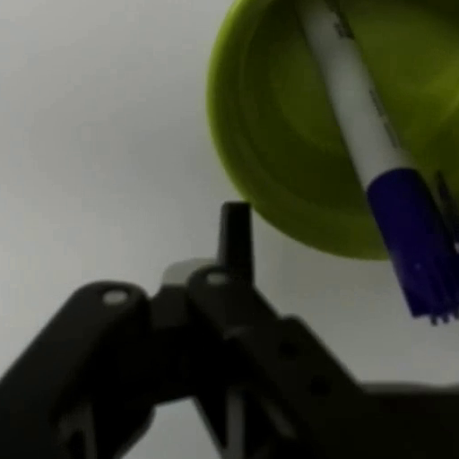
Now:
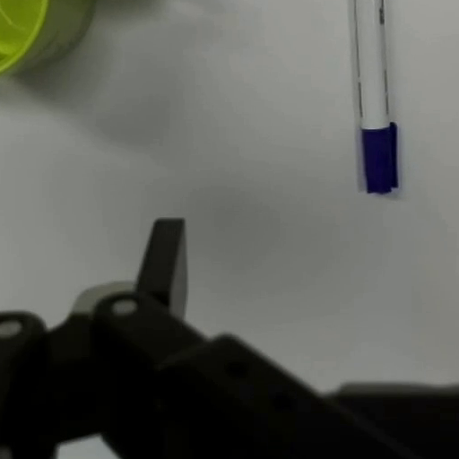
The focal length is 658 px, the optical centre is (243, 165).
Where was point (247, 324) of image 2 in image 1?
out of view
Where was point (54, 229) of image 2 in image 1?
[339, 309]
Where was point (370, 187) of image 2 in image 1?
out of view
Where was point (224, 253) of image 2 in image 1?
out of view
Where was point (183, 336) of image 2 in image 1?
on the gripper
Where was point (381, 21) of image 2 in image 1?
out of view
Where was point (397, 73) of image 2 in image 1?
out of view
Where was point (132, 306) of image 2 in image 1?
on the gripper
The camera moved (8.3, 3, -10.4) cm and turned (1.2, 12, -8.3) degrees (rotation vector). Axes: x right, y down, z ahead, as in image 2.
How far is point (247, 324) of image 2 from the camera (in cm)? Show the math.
In image 1: out of view, so can't triangulate
Estimated depth ≈ 39.5 cm
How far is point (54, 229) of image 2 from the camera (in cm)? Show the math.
In image 1: (339, 309)
Lens distortion: small
With the camera's turn undone = (339, 309) rotated by (-1.2, -12, 8.3) degrees = (178, 325)
Parallax in x = 178 − 54 = 124 px
Pixels from centre = 178 − 243 = -65 px
Depth = (focal length × move right − pixels from centre × move ahead) / parallax = (658 × 8.3 − (-65) × (-10.4)) / 124 = (5461.4 − 676) / 124 = 4785.4 / 124 = 38.6 cm
